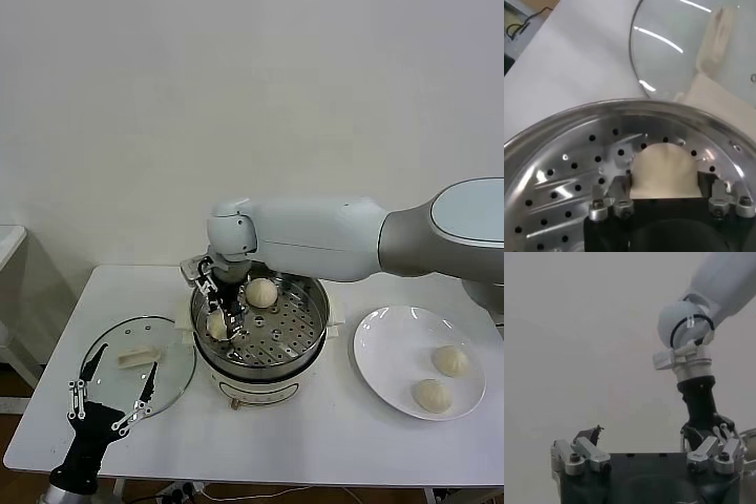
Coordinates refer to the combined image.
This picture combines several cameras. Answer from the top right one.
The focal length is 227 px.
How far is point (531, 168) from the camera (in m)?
0.219
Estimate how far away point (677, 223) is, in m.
0.138
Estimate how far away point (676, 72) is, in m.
0.393
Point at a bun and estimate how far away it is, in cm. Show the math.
Pixel: (663, 169)
Edges: (631, 171), (697, 169)
Span in pixels = √((697 − 631)² + (171 − 169)²) = 66 px
Real span ≈ 6.7 cm
Depth = focal length × real span / span in pixels = 227 × 6.7 / 66 = 23.0 cm
